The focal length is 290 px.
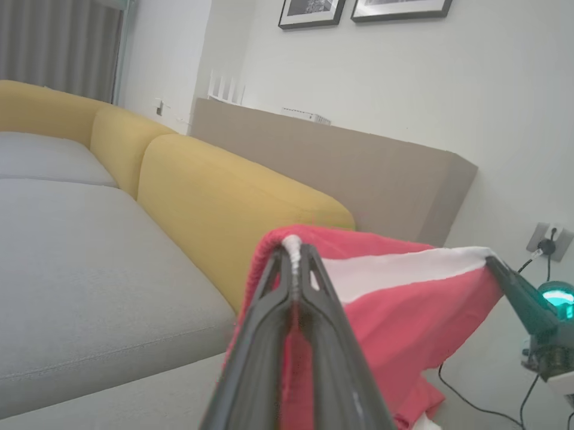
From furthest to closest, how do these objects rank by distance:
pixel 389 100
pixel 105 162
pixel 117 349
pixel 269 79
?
pixel 105 162 > pixel 269 79 > pixel 389 100 > pixel 117 349

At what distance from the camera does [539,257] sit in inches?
31.73

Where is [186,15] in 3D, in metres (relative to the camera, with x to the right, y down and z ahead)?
(-0.646, -1.287, 1.907)

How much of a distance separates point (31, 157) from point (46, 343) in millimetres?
1439

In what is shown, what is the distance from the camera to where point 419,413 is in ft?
1.62

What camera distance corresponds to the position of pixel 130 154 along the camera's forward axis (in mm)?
1558

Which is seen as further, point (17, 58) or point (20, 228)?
point (17, 58)

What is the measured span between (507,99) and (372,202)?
0.53 meters

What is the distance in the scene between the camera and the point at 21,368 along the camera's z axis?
1.492ft

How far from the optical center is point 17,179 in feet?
3.81

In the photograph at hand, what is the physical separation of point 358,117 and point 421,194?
60.9 cm

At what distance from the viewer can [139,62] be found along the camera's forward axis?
8.325 feet

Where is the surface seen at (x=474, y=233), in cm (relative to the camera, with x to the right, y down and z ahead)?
(62.0, 6.0, 94.2)

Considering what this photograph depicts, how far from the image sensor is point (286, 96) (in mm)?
1617

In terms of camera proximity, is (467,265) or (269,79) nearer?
(467,265)

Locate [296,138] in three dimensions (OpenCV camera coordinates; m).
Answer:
(0.039, -0.301, 1.162)

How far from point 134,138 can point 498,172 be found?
1.64 meters

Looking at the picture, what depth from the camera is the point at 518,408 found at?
0.78m

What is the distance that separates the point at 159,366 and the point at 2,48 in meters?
3.42

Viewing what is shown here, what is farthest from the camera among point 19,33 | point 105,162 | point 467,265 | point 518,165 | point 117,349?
point 19,33

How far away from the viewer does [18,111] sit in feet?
6.79

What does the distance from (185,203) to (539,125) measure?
117.6 cm

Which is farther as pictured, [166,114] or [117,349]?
[166,114]
